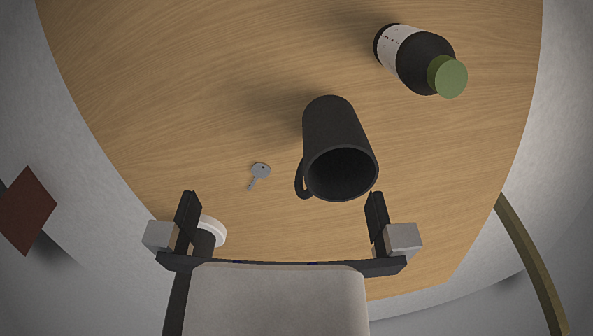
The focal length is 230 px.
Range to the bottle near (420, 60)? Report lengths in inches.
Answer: Around 5.7in
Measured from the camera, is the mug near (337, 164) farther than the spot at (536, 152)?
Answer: No
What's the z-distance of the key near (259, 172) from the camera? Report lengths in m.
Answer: Around 0.329m
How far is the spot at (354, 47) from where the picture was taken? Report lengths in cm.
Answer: Around 22.3cm
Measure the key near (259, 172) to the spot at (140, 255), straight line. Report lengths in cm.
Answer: Around 252.2cm
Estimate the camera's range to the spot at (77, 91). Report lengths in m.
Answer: Around 0.234m
